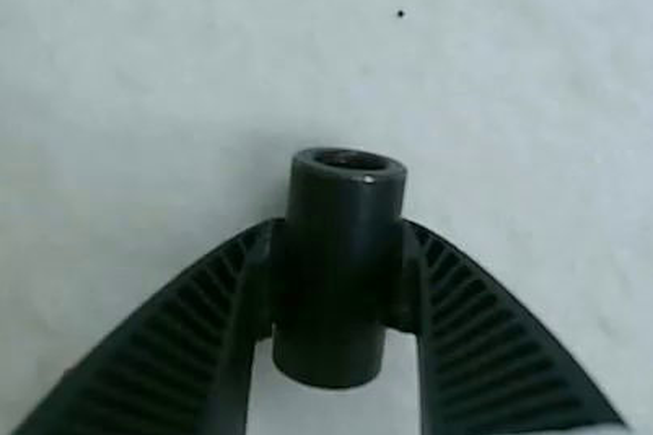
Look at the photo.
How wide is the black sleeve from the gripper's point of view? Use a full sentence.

The black sleeve is approximately 18 millimetres in width.

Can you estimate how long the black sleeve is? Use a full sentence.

The longest visible dimension of the black sleeve is 39 millimetres.

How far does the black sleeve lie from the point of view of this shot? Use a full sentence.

The scene depth at the black sleeve is 115 millimetres.

